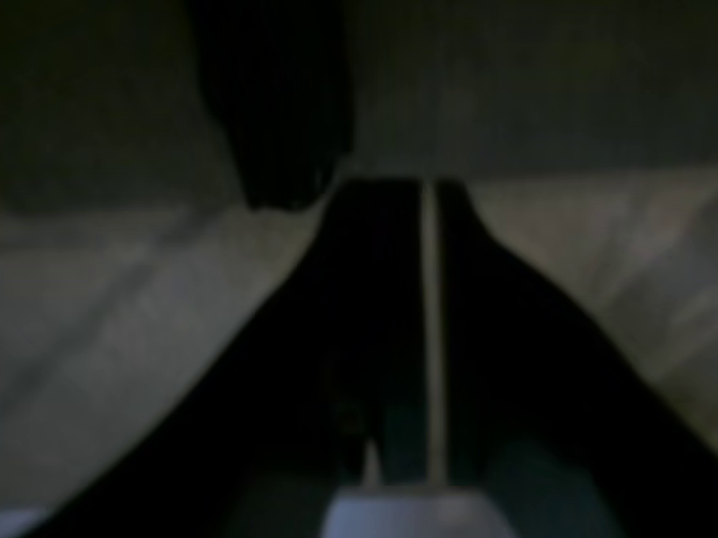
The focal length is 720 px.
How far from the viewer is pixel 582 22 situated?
2.079ft

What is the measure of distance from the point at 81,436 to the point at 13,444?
0.111m

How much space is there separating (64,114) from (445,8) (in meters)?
0.386

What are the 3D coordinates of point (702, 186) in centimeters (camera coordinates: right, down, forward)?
(37.1, -8.9, 74.2)

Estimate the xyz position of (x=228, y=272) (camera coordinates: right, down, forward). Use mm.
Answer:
(-152, 5, 871)

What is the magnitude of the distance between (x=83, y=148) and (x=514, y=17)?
0.449 m

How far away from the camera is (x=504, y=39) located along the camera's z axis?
650 mm

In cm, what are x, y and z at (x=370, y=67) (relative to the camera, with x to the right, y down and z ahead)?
(1.3, -18.8, 67.7)

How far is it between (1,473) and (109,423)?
0.792 feet

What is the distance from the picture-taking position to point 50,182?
0.797m

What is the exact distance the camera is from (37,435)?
111.3 cm

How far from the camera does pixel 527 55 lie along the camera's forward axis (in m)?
0.658

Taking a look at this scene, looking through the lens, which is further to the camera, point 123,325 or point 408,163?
point 123,325

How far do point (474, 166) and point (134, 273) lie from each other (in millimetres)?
425

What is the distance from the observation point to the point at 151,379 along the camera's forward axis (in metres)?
1.012

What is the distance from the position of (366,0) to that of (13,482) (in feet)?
3.234

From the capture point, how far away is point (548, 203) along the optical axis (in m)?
0.770

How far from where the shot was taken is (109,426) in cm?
109.2

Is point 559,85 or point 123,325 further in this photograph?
point 123,325

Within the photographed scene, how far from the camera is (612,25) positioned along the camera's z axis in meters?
0.633
